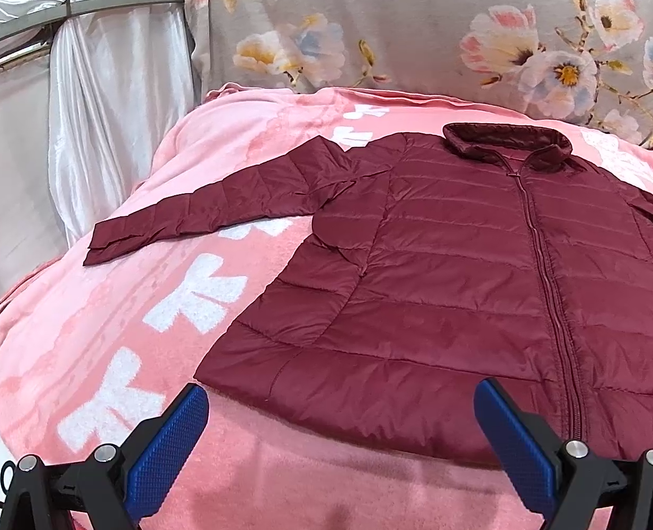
Ranking the dark red quilted jacket at column 471, row 282 and the pink blanket at column 286, row 514 by depth, the farther comes out as the dark red quilted jacket.
The dark red quilted jacket at column 471, row 282 and point column 200, row 222 are 340 mm apart.
Point column 200, row 222 lies at roughly 414 mm from the camera.
Seen from the camera, of point column 171, row 34 and point column 486, row 173 the further one is point column 171, row 34.
Point column 533, row 407 sits 148 mm from the camera.
Relative to the camera, point column 235, row 302 sits at a depth of 303 mm.
The estimated depth of point column 257, row 404 from the camera is 192 mm.
